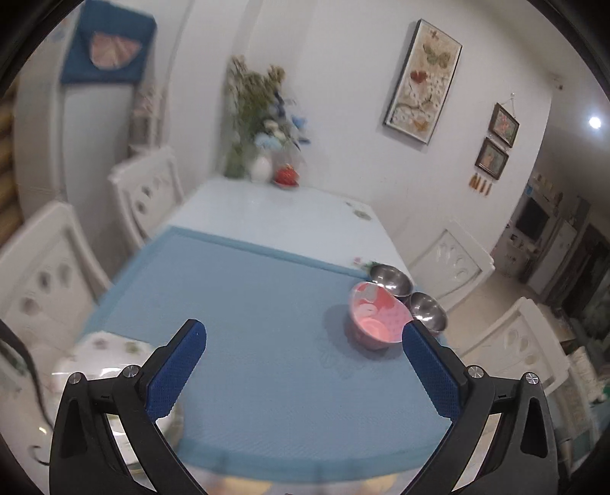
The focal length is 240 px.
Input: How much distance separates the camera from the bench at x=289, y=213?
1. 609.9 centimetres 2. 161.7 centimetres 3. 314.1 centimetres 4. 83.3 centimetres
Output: 4.
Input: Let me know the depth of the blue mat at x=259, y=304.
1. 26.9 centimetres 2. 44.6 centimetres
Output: 2.
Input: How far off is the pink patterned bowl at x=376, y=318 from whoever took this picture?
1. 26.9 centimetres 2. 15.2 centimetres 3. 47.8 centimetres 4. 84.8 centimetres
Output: 3.
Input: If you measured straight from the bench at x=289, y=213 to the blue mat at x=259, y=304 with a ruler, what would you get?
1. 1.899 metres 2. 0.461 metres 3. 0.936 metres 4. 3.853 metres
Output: 2.
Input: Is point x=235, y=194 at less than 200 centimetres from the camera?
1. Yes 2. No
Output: 1.
